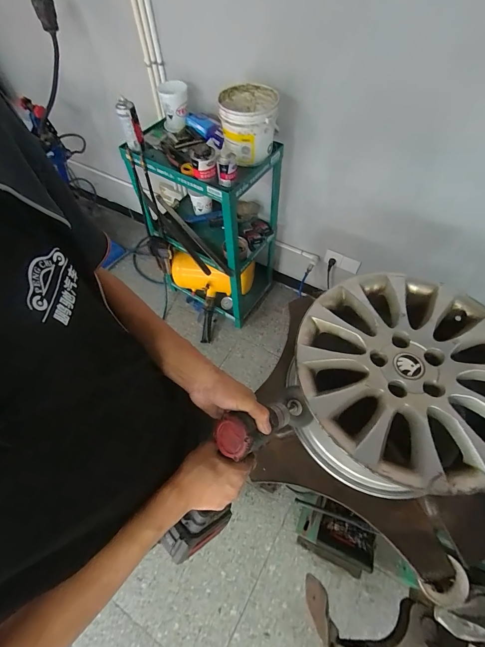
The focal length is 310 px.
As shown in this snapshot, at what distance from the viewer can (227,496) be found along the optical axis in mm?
424

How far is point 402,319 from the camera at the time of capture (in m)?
0.651

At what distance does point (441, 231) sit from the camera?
125.1 cm

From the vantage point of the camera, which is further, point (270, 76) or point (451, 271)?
point (451, 271)

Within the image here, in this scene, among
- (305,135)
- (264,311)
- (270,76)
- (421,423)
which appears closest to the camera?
(421,423)

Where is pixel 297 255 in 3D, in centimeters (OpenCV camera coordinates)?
(30.4, -37.2, 170.5)

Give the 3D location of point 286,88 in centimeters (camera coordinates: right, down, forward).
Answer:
(15.4, -82.0, 108.2)

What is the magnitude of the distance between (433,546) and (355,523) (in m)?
0.267

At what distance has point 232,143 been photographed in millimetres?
1123

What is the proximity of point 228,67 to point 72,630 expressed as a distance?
1.468m

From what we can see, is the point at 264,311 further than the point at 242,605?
Yes

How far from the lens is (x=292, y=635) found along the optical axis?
1.105 metres

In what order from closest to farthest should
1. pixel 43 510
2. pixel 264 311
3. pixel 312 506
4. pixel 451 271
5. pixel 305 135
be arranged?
pixel 43 510
pixel 312 506
pixel 305 135
pixel 451 271
pixel 264 311

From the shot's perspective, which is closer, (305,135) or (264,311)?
(305,135)

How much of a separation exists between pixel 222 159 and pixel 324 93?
0.396 meters

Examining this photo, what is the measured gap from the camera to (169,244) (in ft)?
4.838

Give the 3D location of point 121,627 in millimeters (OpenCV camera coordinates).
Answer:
(-440, 1110, 1130)

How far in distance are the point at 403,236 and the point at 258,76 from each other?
849mm

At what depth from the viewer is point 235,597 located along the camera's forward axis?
1168 mm

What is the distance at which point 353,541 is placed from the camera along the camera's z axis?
0.851 metres

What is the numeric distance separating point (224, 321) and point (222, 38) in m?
1.199

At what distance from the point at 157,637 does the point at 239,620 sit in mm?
297

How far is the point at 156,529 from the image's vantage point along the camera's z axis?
1.222 ft
